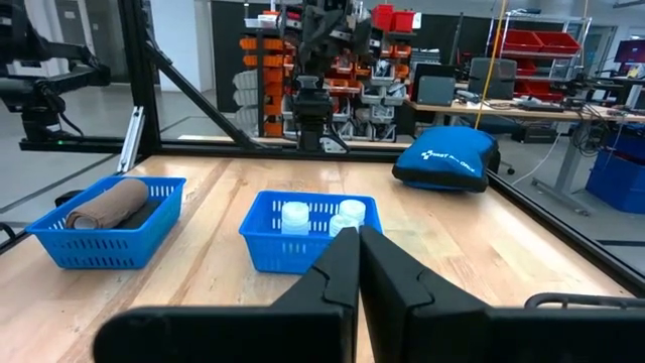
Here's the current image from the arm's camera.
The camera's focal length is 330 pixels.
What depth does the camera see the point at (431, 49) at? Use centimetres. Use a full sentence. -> The distance from the camera to the point at (431, 49) is 348.1 centimetres.
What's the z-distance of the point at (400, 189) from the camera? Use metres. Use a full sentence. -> From the lens, the point at (400, 189) is about 0.617 metres away.
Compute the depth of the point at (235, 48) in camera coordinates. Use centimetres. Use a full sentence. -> Measured from the camera, the point at (235, 48) is 341.7 centimetres away.
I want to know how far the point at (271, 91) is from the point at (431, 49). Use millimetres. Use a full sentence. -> The segment joining the point at (271, 91) and the point at (431, 49) has a length of 1871 millimetres.
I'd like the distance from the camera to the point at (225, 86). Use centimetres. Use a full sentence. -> Relative to the camera, the point at (225, 86) sits at a depth of 353.5 centimetres.
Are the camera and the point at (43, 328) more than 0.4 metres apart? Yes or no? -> No.
